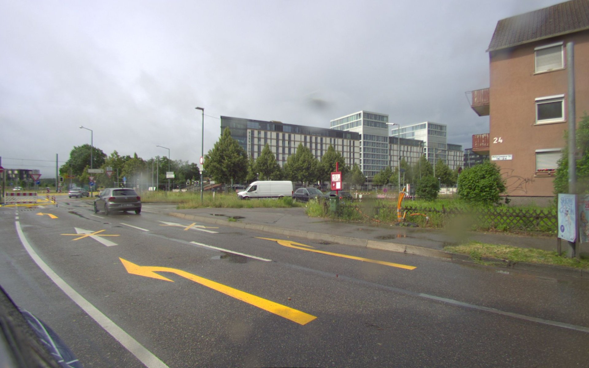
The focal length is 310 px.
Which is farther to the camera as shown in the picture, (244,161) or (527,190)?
(244,161)

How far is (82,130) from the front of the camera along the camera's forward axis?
1780 inches

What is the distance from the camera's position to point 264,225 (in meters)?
11.1

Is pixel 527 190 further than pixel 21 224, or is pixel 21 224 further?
pixel 527 190

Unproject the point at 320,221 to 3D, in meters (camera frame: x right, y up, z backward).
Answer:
(1.31, -1.64, -13.29)

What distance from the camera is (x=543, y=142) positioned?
16.6 meters

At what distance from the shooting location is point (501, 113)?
702 inches

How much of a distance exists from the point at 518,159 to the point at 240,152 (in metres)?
58.5

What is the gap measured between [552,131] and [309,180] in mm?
62310

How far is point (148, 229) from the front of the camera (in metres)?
11.0

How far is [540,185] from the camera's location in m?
16.6

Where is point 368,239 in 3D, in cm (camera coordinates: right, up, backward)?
(305, -212, -1191)

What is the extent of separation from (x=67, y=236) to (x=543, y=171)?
21935mm

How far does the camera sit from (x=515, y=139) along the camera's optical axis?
1736 cm

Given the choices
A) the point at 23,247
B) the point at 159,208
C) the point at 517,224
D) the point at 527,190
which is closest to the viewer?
the point at 23,247

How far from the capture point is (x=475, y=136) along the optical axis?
64.8 ft

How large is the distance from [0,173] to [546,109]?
4327 centimetres

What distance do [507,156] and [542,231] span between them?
36.1 ft

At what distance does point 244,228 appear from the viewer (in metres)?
11.2

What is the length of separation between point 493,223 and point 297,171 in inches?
2675

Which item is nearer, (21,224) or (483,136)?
(21,224)

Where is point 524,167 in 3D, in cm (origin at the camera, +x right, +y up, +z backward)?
(1309, 85, -1707)

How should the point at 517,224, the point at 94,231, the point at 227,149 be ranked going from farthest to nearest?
the point at 227,149
the point at 94,231
the point at 517,224
